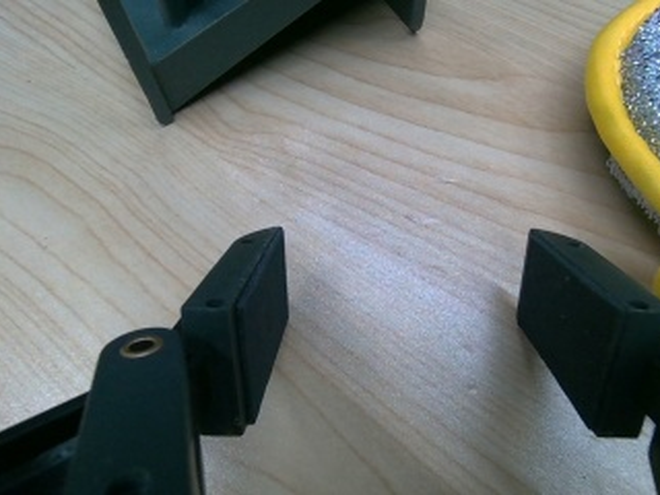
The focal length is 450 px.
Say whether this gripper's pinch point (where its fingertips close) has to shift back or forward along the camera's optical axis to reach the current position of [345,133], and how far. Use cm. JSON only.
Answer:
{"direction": "forward", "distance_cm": 2.5}

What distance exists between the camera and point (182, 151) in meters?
0.14

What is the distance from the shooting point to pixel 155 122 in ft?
0.48

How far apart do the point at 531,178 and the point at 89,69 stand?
0.492 feet

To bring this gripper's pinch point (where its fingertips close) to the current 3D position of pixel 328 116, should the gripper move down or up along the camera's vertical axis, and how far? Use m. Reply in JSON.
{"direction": "up", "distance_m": 0.047}

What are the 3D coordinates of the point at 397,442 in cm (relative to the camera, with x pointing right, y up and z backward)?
(1.4, -4.1, -9.3)

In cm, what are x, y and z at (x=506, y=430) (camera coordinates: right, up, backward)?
(3.7, -3.9, -9.2)

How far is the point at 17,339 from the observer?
11.4 cm

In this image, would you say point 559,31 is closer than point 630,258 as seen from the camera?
No

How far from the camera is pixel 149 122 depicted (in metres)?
0.14

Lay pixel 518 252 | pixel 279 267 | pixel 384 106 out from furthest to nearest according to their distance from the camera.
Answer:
1. pixel 384 106
2. pixel 518 252
3. pixel 279 267

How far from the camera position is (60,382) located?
10.8cm

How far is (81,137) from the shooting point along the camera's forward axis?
0.476ft

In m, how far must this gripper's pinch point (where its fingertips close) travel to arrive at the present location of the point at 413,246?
0.008

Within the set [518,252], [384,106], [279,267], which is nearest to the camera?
[279,267]

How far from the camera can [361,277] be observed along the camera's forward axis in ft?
0.37

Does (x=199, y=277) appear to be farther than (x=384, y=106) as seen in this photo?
No

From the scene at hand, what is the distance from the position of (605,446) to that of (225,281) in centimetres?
8.3

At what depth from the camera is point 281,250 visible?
92 millimetres

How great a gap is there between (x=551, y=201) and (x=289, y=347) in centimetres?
8.0

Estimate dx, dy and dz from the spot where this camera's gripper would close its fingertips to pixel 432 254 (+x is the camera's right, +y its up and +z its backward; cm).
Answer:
(0.8, 0.5, -0.2)

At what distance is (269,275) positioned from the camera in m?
0.08

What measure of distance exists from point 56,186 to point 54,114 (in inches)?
1.20

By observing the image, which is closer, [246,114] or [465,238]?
[465,238]

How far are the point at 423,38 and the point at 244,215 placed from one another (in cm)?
9.1

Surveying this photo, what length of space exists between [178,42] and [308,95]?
0.131 ft

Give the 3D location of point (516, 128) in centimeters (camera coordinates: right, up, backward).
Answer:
(5.7, 3.6, -13.2)
